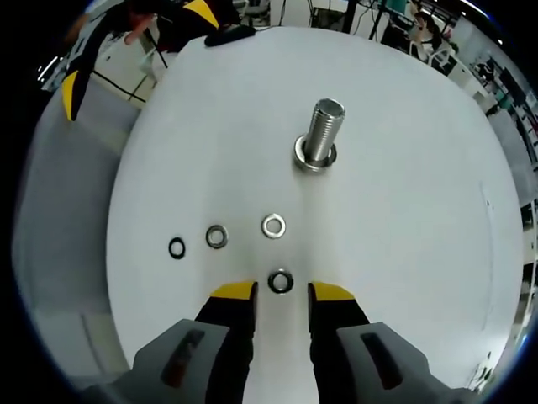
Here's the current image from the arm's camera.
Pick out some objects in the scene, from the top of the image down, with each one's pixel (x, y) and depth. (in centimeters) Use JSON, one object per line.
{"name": "silver metal bolt", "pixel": [315, 151], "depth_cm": 12.4}
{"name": "silver metal washer", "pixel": [306, 165], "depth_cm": 13.7}
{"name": "silver metal washer", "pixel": [213, 228], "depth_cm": 13.7}

